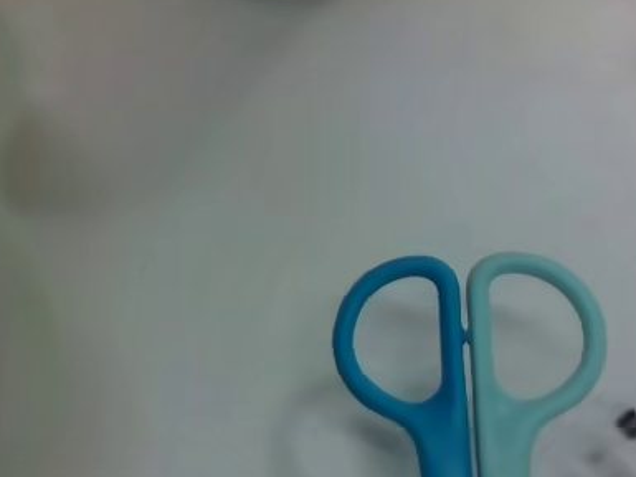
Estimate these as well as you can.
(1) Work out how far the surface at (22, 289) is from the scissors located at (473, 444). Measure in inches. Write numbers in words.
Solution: four inches
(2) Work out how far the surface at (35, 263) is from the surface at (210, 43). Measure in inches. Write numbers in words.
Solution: three inches
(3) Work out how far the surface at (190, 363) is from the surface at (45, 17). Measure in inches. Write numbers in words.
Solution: four inches
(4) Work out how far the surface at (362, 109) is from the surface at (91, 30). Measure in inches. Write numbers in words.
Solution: three inches
